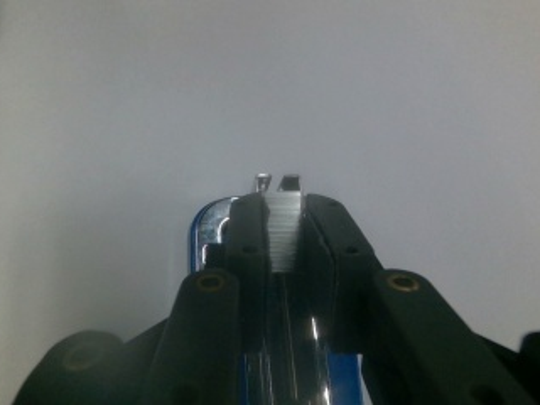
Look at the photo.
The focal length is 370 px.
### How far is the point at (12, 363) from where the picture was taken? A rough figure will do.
12 cm.

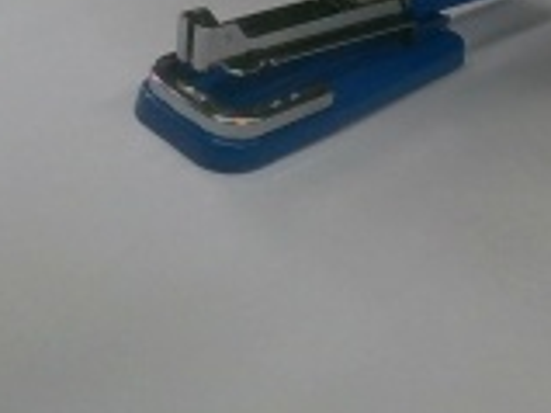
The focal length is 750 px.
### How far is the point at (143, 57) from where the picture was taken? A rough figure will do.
31 cm.

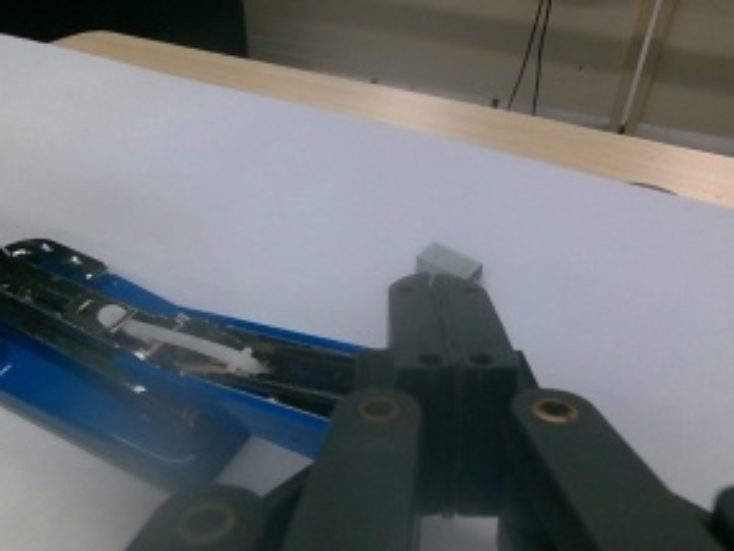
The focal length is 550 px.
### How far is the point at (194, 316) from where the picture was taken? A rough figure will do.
16 cm.

